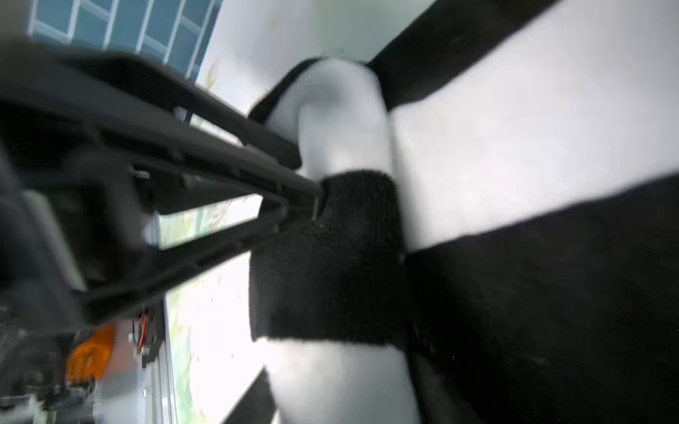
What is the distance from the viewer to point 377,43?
0.153m

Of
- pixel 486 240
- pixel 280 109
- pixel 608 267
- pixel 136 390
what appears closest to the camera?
pixel 608 267

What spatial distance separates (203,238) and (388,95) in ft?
0.351

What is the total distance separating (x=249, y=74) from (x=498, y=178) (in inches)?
11.82

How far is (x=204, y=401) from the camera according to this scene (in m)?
0.230

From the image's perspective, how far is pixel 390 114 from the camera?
0.411 ft

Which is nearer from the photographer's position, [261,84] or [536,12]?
[536,12]

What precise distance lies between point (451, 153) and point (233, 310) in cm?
21.4

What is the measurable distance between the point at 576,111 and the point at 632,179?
2.4 cm

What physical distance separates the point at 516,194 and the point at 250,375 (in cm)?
20.1

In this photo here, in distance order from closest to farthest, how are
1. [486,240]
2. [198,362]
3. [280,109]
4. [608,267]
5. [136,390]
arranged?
[608,267], [486,240], [280,109], [198,362], [136,390]

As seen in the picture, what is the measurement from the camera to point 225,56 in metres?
0.383

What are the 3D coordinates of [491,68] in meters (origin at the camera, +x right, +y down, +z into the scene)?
(0.059, -0.051, 0.096)

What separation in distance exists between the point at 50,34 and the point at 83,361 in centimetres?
56.7

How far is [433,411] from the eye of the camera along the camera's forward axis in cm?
7.2

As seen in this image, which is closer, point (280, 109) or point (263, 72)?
point (280, 109)

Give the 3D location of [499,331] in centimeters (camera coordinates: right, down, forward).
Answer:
(5.2, 3.6, 7.8)

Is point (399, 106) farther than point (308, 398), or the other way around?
point (399, 106)

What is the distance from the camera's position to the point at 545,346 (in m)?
0.070

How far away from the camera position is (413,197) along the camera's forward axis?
108 mm

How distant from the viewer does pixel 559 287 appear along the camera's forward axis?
0.230 feet

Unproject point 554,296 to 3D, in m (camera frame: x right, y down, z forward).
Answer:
(0.063, 0.023, 0.071)

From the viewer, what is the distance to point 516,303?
7.6 centimetres
